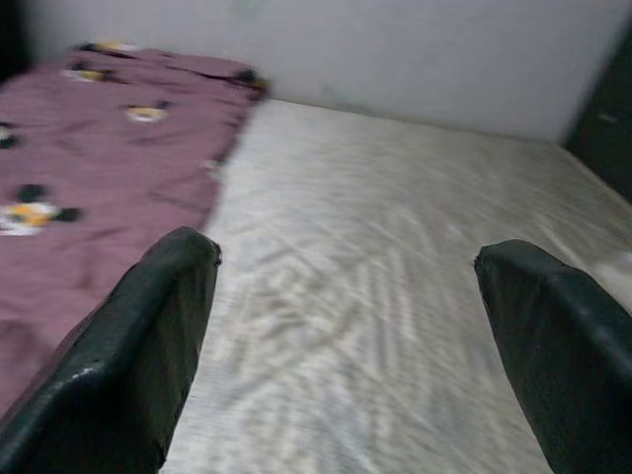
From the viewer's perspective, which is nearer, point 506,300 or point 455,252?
point 506,300

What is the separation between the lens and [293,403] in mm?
503

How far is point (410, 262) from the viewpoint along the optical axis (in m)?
0.768

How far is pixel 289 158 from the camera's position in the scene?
1030 mm

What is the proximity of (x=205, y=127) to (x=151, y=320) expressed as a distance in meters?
1.024

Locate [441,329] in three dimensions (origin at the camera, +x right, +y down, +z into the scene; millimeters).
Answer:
(201, 152, 642)

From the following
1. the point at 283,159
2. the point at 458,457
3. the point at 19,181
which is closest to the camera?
the point at 458,457

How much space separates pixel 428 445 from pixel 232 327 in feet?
0.978

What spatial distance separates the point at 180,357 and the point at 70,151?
37.33 inches

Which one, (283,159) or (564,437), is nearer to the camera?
(564,437)

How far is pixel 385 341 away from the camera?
60.5 centimetres

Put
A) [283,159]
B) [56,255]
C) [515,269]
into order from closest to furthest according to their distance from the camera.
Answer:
[515,269], [56,255], [283,159]

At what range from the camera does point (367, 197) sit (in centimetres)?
93.4

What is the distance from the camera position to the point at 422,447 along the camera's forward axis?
0.481 m

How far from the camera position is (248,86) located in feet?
4.072

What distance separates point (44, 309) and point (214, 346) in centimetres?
21.9

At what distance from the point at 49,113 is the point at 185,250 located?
111.3 cm

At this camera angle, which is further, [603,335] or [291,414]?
[291,414]

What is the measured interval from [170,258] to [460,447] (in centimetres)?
52.5

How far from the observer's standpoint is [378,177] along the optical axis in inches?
40.36

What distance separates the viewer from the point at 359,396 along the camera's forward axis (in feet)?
1.719

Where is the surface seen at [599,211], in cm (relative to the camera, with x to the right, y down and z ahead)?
(75.3, -5.9, 106.6)

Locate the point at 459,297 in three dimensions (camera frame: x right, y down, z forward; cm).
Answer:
(25.4, 11.2, 70.9)
